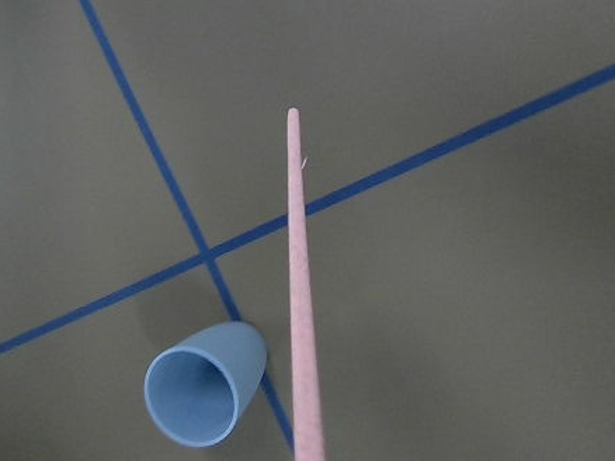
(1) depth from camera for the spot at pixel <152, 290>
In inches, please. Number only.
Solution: 24.0
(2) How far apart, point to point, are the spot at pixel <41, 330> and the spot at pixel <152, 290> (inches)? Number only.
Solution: 5.6
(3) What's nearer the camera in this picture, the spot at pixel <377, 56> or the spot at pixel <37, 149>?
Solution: spot at pixel <377, 56>
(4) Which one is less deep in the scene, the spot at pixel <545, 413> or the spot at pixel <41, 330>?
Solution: spot at pixel <545, 413>
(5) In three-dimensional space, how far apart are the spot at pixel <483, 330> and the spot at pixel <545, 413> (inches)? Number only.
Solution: 3.1
